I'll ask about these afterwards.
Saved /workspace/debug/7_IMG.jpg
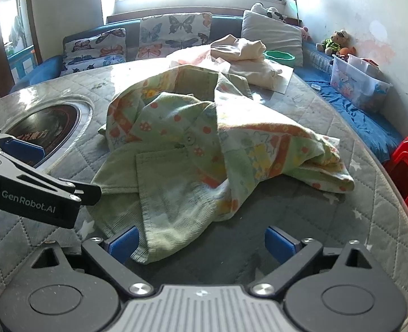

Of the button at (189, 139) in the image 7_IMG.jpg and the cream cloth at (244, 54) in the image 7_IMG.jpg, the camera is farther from the cream cloth.
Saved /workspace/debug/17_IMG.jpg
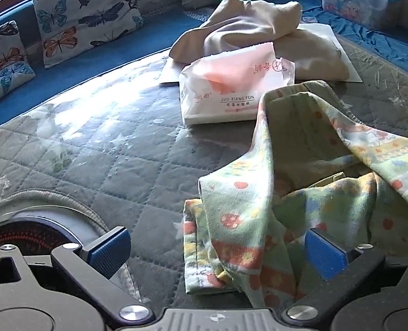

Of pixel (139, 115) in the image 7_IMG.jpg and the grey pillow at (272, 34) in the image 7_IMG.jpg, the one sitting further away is the grey pillow at (272, 34) in the image 7_IMG.jpg.
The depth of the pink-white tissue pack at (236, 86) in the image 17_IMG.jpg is 29.7 centimeters.
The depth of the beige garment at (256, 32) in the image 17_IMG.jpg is 38.4 centimeters.
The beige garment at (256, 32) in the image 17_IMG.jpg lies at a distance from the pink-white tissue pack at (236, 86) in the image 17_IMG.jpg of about 14.7 centimeters.
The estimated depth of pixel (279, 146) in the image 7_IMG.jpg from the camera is 20.5 centimeters.
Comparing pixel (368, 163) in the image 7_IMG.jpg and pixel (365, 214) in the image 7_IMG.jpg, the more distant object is pixel (368, 163) in the image 7_IMG.jpg.
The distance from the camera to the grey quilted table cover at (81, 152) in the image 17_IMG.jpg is 32.8 centimeters.
